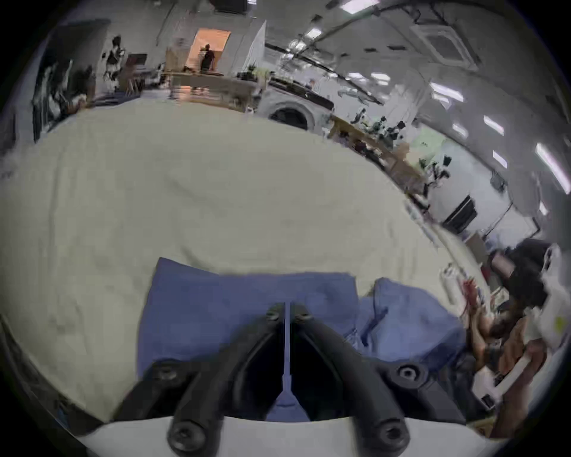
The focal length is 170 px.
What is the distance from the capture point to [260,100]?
3.481ft

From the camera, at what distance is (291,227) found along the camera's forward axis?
0.869 feet

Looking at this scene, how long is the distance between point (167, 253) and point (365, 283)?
0.278 meters

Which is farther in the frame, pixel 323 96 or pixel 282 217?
pixel 323 96

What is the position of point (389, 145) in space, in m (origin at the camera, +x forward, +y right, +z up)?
(1.859, 1.420, 1.153)

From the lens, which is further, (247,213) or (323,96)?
(323,96)

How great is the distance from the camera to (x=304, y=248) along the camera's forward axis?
24.4cm

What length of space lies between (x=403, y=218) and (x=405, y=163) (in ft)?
5.086

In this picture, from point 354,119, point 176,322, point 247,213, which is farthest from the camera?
point 354,119

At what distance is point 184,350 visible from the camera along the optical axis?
0.102 m

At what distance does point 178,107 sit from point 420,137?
5.866 m

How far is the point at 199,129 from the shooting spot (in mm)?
397

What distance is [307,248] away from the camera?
247mm

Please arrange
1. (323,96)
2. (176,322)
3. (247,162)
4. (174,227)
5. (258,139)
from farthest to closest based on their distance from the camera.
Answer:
(323,96) > (258,139) > (247,162) > (174,227) > (176,322)

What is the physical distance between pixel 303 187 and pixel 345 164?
417 mm

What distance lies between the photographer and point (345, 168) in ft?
2.056

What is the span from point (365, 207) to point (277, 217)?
0.301 m

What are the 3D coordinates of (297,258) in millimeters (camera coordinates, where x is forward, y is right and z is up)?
(226, 16, -40)

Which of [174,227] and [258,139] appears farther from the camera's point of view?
[258,139]

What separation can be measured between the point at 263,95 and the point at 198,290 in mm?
1401

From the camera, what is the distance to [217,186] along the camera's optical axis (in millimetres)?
264

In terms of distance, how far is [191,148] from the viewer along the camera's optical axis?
313 mm

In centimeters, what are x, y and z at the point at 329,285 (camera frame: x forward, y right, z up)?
(19.7, 5.4, -6.9)
